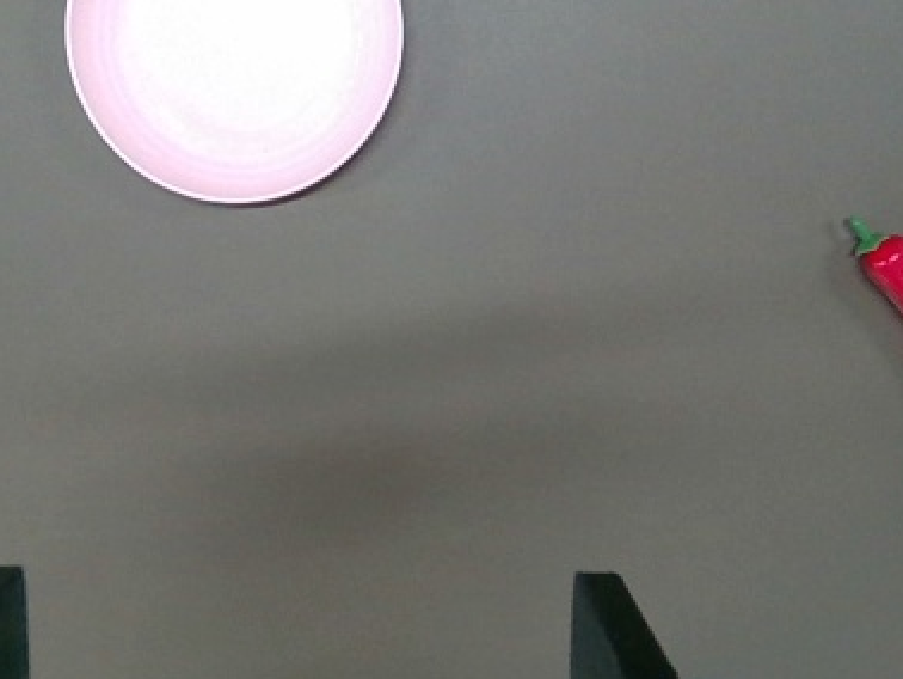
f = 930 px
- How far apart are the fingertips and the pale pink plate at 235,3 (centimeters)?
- Something like 44.2 cm.
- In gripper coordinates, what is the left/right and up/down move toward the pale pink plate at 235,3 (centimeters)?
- Move the gripper 6.5 cm left and 16.8 cm up.
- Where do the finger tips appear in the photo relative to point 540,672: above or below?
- The finger tips appear above point 540,672 in the photo.
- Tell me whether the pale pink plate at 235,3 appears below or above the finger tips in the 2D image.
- The pale pink plate at 235,3 appears above the finger tips in the 2D image.
